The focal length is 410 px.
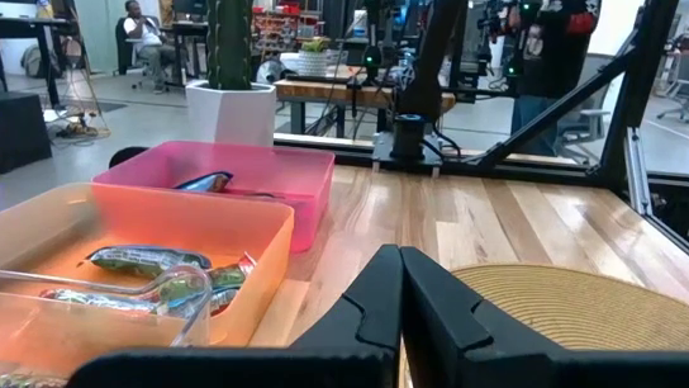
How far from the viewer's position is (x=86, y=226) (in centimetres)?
46.5

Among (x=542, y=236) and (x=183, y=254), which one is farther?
(x=542, y=236)

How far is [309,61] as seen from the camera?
211.2cm

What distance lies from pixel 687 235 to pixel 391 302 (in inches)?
35.64

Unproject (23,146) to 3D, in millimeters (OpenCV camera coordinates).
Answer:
(-2331, -345, 3095)

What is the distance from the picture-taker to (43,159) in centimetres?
323.0

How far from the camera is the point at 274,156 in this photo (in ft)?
2.071

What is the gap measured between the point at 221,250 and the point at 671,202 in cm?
77.8

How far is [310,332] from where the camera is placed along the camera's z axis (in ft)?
0.205

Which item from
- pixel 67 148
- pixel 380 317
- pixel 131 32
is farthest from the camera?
pixel 131 32

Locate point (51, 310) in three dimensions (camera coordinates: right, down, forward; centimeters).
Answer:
(-20.1, 8.0, 29.0)

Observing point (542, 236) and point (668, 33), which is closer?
point (542, 236)

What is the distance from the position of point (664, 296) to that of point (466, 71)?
2.119 m

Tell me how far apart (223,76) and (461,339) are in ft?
2.163

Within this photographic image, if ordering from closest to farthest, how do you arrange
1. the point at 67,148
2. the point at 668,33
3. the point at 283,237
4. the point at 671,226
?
the point at 283,237 < the point at 668,33 < the point at 671,226 < the point at 67,148

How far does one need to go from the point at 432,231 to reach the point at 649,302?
246 mm

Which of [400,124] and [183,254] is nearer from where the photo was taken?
[183,254]

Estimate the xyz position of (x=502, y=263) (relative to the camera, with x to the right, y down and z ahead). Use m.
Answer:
(0.180, 0.079, 0.457)

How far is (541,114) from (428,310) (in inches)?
29.48

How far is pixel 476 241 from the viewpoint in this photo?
20.11 inches

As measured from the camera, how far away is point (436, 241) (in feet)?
1.664

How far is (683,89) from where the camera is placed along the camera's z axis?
3699 millimetres

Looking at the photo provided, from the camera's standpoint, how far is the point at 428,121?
71.4 centimetres
